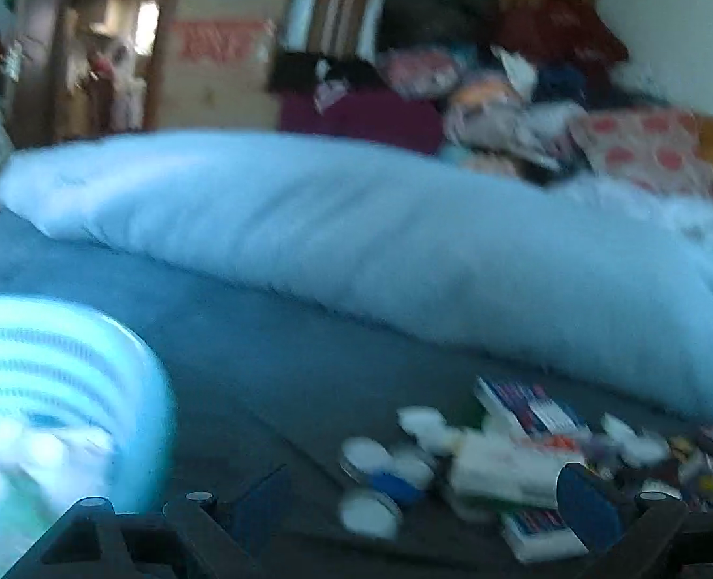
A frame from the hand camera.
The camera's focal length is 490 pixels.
Q: Work out how far the surface at 529,17 is from the light blue duvet at 417,258. No need to be exact. Reply in plain English.
A: Close to 157 cm.
Q: Who is nearer to the camera, the surface at 497,12 or the dark blue bedspread at 300,356? Reply in plain English.
A: The dark blue bedspread at 300,356 is the nearer one.
Q: I need to know which of the light blue duvet at 417,258 and the surface at 653,540 is farther from the camera. Reply in plain English.
A: The light blue duvet at 417,258 sits farther back.
Q: Please determine whether the surface at 591,444 is closer to the camera than the surface at 529,252. Yes or no?
A: Yes
